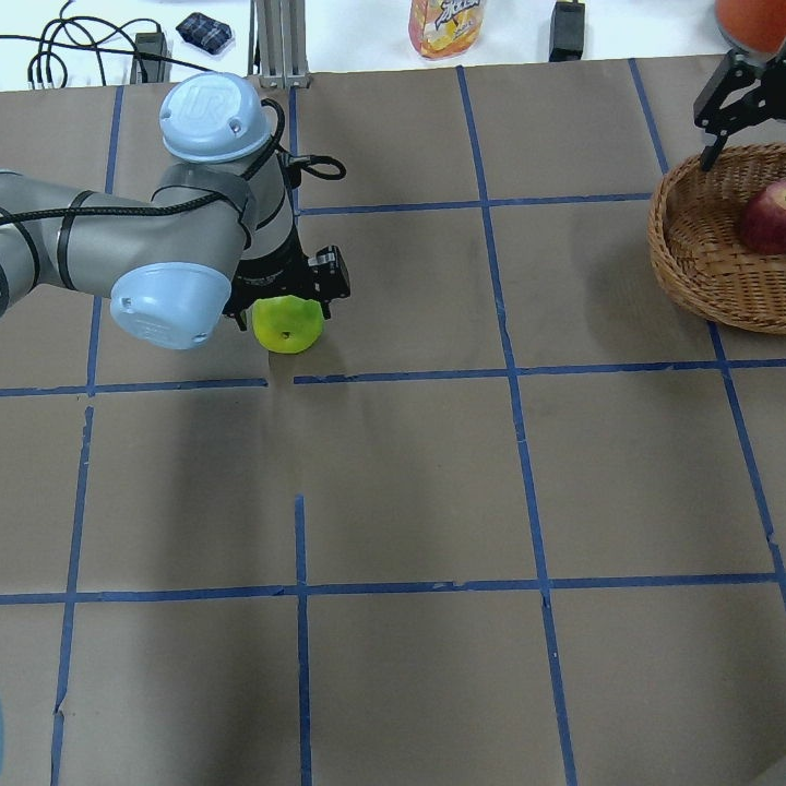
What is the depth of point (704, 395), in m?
0.846
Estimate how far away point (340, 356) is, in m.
0.893
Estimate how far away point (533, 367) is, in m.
0.872
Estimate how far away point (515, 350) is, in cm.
88.3
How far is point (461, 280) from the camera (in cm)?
93.0
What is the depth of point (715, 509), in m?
0.799
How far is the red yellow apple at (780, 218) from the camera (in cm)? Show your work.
Opposite edges: (780, 181), (780, 254)
Real size ≈ 8.2 cm
Apparent size = 254 - 181 = 73 px
Focal length ≈ 760 px
Depth = focal length · real size / apparent size = 760 · 8.2 / 73 = 85.4 cm
